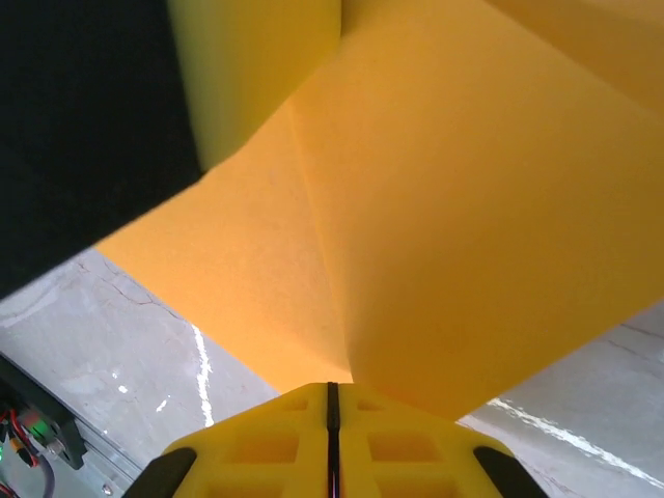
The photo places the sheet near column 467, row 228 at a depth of 7.3 cm.
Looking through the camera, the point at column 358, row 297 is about 9.2 cm away.
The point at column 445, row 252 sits 7.7 cm from the camera.
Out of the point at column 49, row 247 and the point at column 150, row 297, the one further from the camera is the point at column 150, row 297.
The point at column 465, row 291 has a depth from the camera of 7.9 cm.
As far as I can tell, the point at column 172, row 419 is 18.6 cm from the camera.
